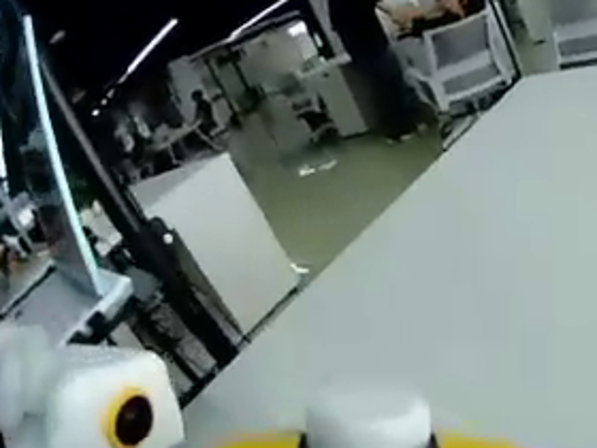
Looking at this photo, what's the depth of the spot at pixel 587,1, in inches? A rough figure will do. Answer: Estimated at 69 inches.
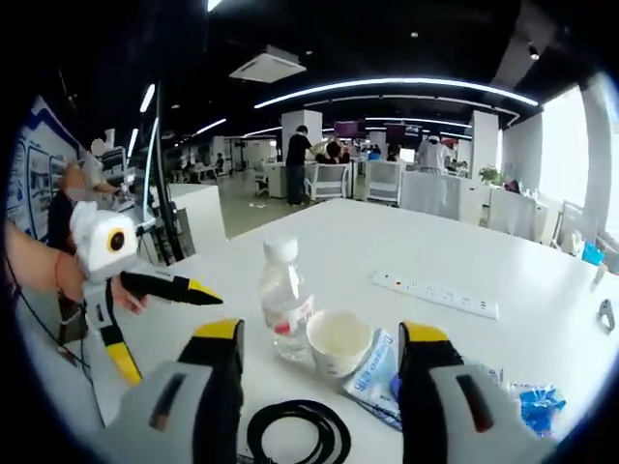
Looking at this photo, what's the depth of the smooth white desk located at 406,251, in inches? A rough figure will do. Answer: Estimated at 21 inches.
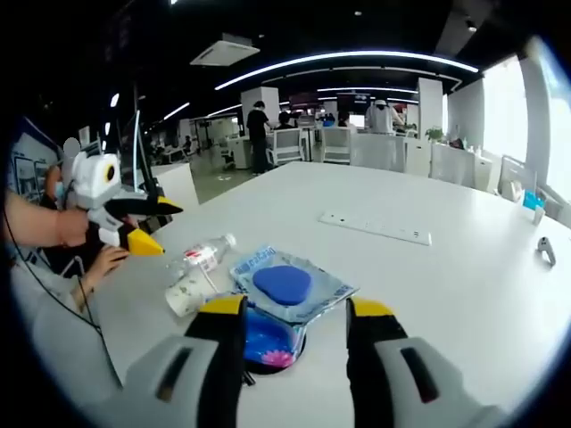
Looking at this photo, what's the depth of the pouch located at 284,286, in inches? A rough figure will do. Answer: Estimated at 10 inches.
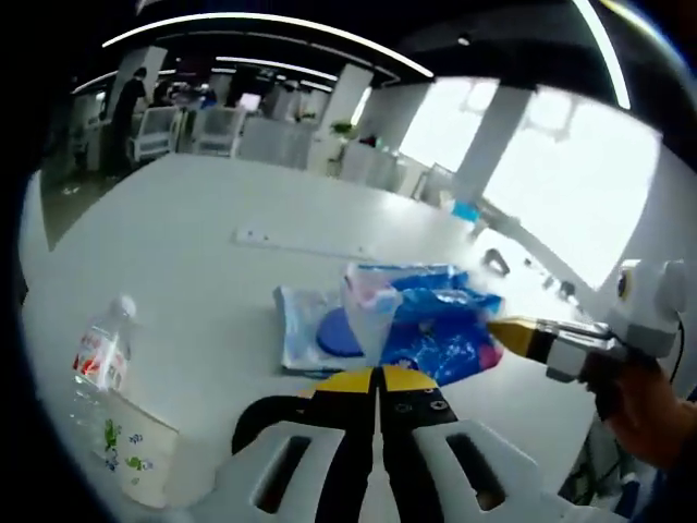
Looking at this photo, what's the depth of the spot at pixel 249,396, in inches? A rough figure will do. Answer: Estimated at 7 inches.
